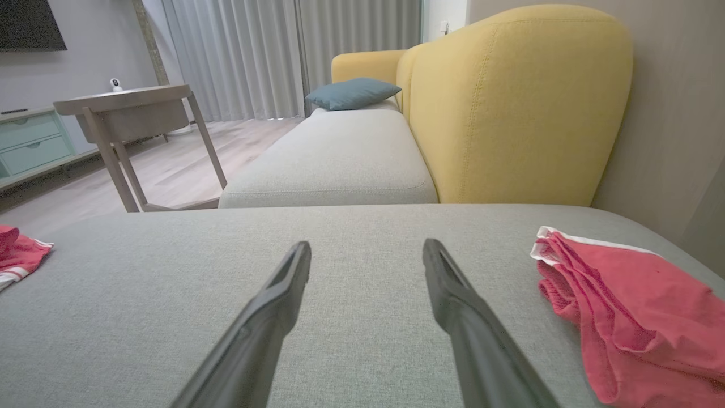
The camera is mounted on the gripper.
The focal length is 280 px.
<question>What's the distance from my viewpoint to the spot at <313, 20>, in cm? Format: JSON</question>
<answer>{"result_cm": 320.6}</answer>
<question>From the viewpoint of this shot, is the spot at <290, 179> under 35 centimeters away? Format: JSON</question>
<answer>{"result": false}</answer>
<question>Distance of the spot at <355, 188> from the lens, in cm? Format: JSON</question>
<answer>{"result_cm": 66.7}</answer>
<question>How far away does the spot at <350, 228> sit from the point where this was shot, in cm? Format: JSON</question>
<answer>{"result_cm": 41.3}</answer>
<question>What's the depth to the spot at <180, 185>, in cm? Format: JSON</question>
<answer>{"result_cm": 173.2}</answer>
